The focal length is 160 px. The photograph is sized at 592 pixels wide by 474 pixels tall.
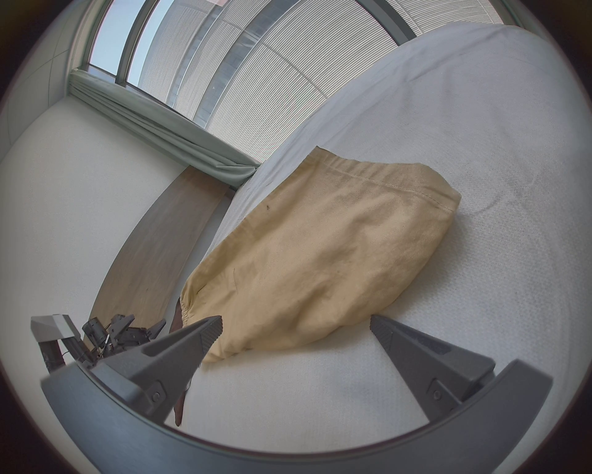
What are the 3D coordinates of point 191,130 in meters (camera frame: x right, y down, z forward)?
(-0.735, -0.759, 0.869)

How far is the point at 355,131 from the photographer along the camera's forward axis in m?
0.24

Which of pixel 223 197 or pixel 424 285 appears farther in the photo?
pixel 223 197

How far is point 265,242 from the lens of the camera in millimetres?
239

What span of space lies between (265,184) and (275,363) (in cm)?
52.3

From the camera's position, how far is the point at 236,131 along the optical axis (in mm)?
1005

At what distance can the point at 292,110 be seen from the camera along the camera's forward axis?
0.93 m

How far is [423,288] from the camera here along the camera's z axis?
74 mm

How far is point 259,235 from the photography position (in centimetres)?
25.7

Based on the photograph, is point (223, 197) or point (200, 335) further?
point (223, 197)

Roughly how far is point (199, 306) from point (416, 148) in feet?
1.41

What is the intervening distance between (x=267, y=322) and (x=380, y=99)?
1.340 feet

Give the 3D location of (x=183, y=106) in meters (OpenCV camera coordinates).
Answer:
(-0.895, -1.045, 0.882)

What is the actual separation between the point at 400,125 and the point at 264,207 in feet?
0.77

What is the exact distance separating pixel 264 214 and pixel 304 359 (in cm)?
20.8

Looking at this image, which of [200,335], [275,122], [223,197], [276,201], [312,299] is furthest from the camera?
[223,197]

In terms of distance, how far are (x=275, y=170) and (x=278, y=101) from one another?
745 millimetres

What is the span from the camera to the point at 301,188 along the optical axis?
0.737 feet

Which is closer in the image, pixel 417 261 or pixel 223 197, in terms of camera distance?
pixel 417 261

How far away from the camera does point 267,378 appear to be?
0.414 ft

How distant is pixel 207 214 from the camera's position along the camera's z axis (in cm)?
107.7

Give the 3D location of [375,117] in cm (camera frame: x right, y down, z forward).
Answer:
(13.3, -19.9, 20.9)

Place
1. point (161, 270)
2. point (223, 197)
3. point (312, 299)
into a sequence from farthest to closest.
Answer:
point (223, 197)
point (161, 270)
point (312, 299)
